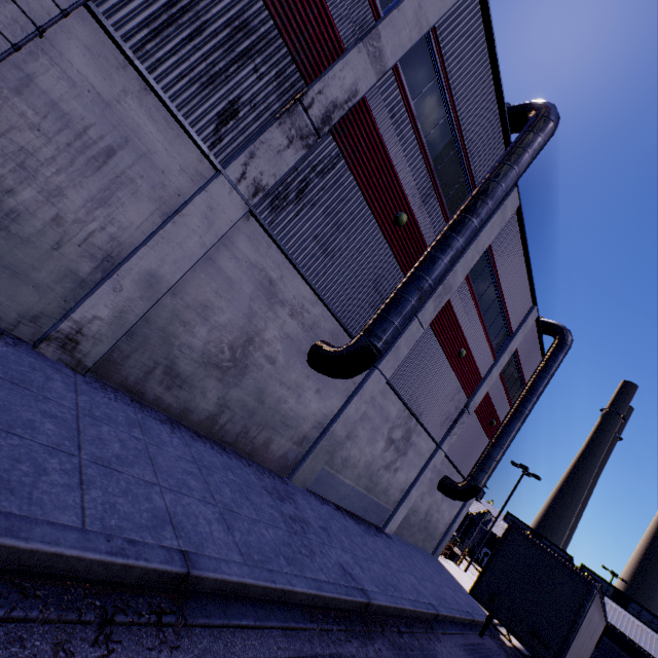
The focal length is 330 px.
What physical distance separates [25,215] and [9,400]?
10.7 ft

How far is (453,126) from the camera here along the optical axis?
11.1m

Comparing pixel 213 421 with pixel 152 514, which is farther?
pixel 213 421

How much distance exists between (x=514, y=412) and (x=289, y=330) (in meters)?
15.8

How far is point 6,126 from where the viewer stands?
201 inches

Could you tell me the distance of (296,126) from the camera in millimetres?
7617

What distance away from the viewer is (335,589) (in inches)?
247

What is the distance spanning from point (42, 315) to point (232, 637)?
607cm

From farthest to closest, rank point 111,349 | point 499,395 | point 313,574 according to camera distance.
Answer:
point 499,395 > point 111,349 > point 313,574

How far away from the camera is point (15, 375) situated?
15.8ft

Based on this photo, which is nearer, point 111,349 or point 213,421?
point 111,349

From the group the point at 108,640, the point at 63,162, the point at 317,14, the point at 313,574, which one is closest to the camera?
the point at 108,640

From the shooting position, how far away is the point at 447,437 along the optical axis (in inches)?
677

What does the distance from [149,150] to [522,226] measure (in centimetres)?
1557

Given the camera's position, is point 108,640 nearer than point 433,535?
Yes

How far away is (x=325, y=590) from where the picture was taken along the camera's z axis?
5934 mm

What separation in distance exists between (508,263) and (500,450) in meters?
10.2

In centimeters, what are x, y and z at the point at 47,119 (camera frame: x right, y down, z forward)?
(-457, -340, 535)

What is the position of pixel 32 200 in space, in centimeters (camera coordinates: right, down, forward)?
(-498, -215, 552)

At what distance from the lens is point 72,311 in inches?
242

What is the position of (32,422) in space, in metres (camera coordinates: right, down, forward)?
(-3.77, 1.18, 4.18)

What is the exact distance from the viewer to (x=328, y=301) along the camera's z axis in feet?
32.8

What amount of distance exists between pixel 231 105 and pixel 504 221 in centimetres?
1216
